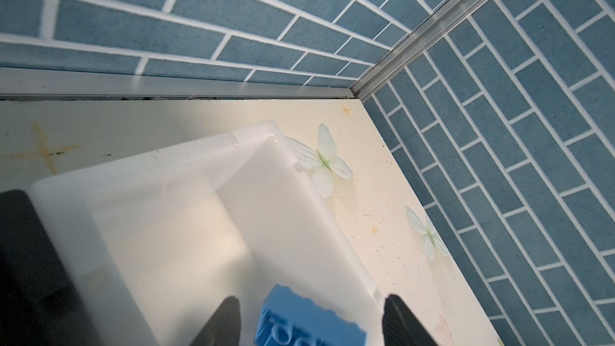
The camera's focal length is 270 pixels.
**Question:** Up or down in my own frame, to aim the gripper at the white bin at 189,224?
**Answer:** down

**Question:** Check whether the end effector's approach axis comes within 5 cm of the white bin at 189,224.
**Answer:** No

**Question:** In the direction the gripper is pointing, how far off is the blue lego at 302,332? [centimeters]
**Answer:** 2.5

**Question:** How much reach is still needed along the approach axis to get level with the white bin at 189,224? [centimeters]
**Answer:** 8.2

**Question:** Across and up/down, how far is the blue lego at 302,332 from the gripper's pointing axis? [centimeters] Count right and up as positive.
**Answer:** (-0.5, -6.2)

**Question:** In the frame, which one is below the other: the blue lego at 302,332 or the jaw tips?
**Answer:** The blue lego at 302,332

